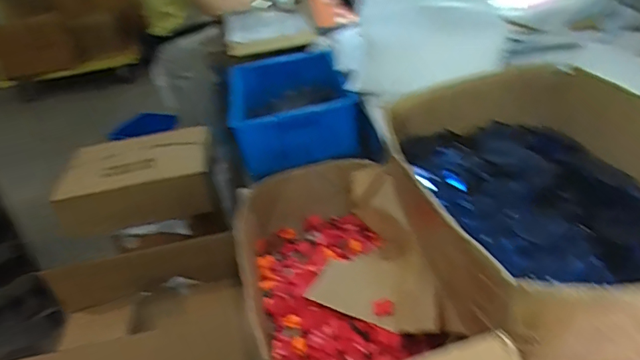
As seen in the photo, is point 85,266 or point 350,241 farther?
point 85,266

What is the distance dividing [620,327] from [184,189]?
116.6 cm

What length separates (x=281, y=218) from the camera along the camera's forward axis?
940 mm

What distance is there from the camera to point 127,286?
1.037m

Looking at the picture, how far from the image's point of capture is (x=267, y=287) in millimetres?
805

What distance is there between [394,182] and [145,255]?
55.1 cm

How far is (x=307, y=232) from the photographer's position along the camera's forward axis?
92.6cm

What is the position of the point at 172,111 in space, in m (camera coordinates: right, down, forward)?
(-0.806, -0.371, 2.622)

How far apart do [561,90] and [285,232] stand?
54.5cm

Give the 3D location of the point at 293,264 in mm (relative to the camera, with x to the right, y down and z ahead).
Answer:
(-47, 150, 857)

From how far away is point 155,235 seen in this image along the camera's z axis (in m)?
1.459

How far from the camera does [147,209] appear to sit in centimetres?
140.4

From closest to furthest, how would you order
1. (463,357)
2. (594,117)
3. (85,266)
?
(463,357) → (594,117) → (85,266)

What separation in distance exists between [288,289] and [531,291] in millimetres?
457

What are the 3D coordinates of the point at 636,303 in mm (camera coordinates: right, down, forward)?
(260, 101, 394)

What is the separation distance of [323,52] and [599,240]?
1.126 metres

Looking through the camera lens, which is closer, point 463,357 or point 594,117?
point 463,357

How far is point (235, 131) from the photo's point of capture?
3.642 ft

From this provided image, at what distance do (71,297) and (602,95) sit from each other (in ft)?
3.602

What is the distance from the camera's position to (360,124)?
3.821 ft

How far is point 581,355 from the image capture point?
1.466 ft

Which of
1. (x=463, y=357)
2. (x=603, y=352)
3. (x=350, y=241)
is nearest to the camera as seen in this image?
(x=463, y=357)

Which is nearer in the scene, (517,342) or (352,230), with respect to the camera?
(517,342)
